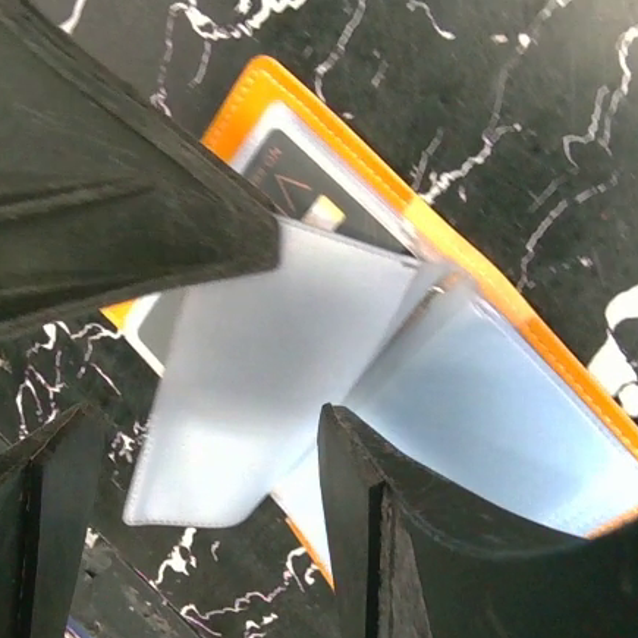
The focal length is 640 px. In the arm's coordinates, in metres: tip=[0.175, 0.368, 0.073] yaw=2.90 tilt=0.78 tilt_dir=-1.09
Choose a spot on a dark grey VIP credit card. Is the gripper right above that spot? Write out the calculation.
Dark grey VIP credit card: pixel (308, 194)
Going straight down, the gripper lands at: (267, 380)
Offset right in the image ≈ 0.002 m
Offset up in the image ≈ 0.049 m
Image right, in the arm's axes = (cos(yaw), sin(yaw)) = (cos(2.90), sin(2.90)) = (-0.971, 0.239)
Image up, in the arm's axes = (-sin(yaw), cos(yaw)) = (-0.239, -0.971)
Move = offset right × image right + offset up × image up = 0.002 × (-0.971, 0.239) + 0.049 × (-0.239, -0.971) = (-0.014, -0.047) m
New position = tip + move = (0.175, 0.368) + (-0.014, -0.047) = (0.161, 0.321) m
Distance to move = √((-0.014)² + (-0.047)²) = 0.049 m
Lined up (within 0.02 m)? 0.049 ≥ 0.02, so no
